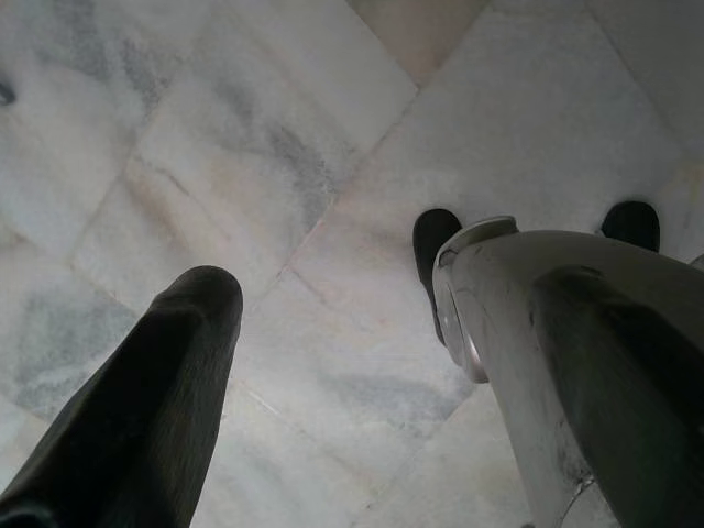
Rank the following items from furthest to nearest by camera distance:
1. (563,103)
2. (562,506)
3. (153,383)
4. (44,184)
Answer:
(44,184)
(563,103)
(562,506)
(153,383)

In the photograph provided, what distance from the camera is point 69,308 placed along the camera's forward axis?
0.609m

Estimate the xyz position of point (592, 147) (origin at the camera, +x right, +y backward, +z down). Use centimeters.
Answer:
(26.9, -50.8, -13.0)

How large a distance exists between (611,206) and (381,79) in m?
0.305

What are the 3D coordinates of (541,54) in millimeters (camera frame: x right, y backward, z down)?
(207, -498, -232)

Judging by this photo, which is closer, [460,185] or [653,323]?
[653,323]

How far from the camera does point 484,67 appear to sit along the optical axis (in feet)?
1.661

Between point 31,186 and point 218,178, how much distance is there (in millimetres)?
255

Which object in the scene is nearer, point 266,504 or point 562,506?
point 562,506

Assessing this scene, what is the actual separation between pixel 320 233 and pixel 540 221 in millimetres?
267

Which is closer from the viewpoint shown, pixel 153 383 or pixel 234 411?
pixel 153 383

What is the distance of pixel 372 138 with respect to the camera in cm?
53.6

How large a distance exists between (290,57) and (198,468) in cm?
53.1

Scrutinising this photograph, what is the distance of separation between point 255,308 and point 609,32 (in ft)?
1.722

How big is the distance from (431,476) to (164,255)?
0.463 m

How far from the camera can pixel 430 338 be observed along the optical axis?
573mm

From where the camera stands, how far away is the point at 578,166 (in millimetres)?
514

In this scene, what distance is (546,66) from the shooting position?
499 millimetres

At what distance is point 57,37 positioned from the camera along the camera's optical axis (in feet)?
1.796

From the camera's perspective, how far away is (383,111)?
528 mm

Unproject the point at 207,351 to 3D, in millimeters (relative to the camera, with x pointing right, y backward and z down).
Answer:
(-25, -76, 15)

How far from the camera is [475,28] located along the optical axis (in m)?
0.499

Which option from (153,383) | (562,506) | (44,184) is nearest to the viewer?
(153,383)
